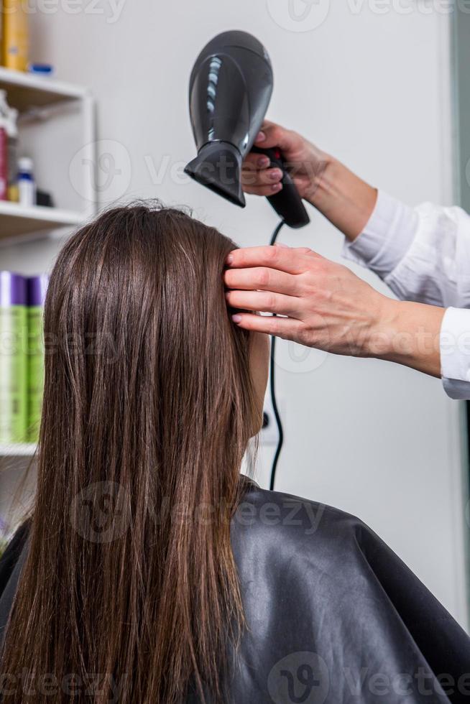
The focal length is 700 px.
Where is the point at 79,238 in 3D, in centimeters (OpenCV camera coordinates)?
(-19, -14, 84)

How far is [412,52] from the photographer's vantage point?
4.10 feet

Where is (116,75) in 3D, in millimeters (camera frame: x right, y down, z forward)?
(-293, -684, 1722)

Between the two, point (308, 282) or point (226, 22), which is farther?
point (226, 22)

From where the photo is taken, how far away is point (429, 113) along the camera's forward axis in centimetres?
123

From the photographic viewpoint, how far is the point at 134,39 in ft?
5.51

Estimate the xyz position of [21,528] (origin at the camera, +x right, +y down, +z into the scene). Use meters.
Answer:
(-0.31, 0.25, 0.99)

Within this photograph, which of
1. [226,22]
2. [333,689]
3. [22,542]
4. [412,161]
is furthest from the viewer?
[226,22]

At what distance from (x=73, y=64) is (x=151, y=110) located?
36 centimetres

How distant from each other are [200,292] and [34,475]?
63 cm

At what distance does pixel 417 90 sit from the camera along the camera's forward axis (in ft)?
4.09

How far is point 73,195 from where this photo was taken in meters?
1.77

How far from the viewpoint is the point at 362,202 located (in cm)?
121

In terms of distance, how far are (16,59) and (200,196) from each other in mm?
588

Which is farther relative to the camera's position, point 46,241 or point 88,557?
point 46,241

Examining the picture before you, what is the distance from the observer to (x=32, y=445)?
156cm

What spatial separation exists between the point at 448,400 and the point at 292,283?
55cm

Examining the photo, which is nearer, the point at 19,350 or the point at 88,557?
the point at 88,557

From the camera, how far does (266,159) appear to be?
115 cm

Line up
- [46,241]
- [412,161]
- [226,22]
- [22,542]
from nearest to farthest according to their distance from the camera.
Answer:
[22,542] < [412,161] < [226,22] < [46,241]

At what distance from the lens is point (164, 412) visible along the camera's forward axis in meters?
0.81

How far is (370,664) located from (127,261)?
511 mm

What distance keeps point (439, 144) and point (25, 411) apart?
1.04 m
